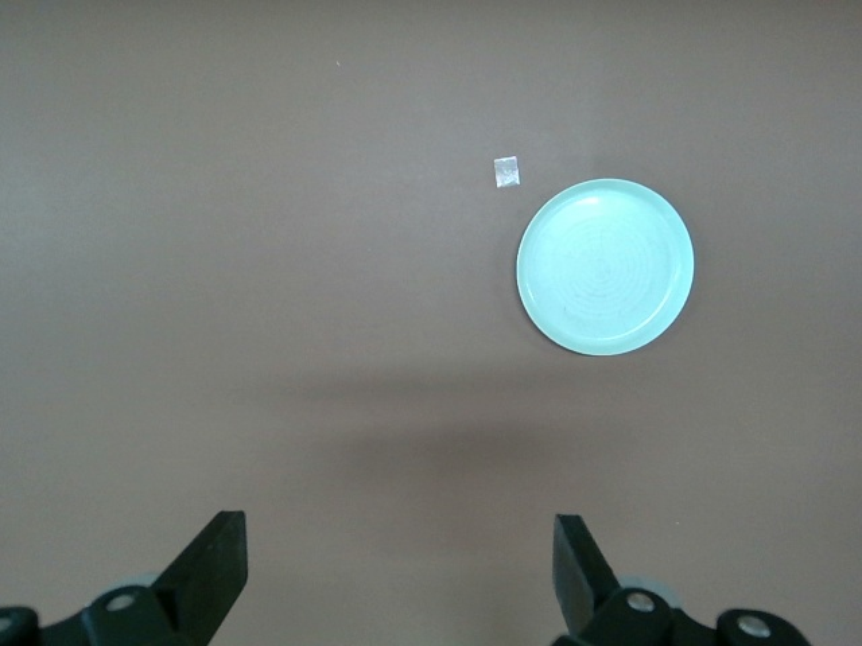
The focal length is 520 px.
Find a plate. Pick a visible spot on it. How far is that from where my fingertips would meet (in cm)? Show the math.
Where the fingertips would meet: at (402, 525), depth ≈ 16.4 cm
Plate: at (606, 255), depth ≈ 55.6 cm
Forward = object depth − fingertip depth = 55.6 − 16.4 = 39.2 cm
Right of the fingertips ≈ 19.3 cm
Down from the fingertips ≈ -14.1 cm
Distance = √(forward² + right² + down²) = √(39.2² + 19.3² + (-14.1)²) = 45.9 cm
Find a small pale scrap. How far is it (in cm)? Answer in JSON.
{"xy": [507, 174], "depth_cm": 55.1}
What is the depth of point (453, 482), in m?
0.59
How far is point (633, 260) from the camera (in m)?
0.56
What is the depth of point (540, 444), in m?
0.59
